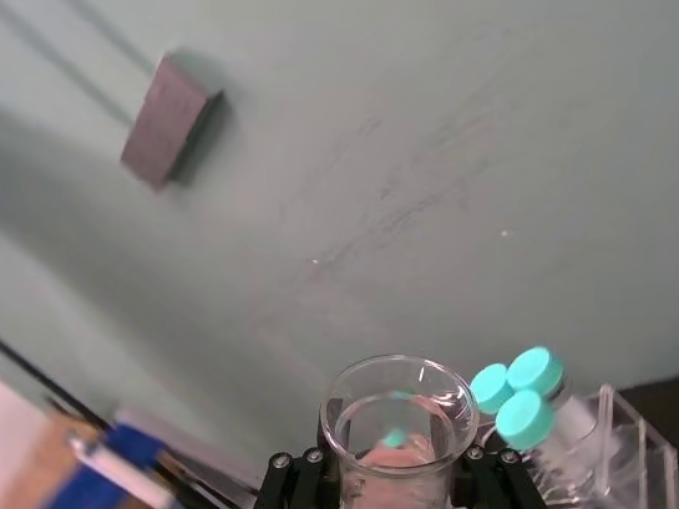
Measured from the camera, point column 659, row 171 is 20.9 inches away.
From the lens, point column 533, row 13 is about 19.9 inches away.
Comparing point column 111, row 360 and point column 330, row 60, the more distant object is point column 111, row 360.
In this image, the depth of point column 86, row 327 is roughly 62.0 inches.
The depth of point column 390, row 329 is 35.0 inches.
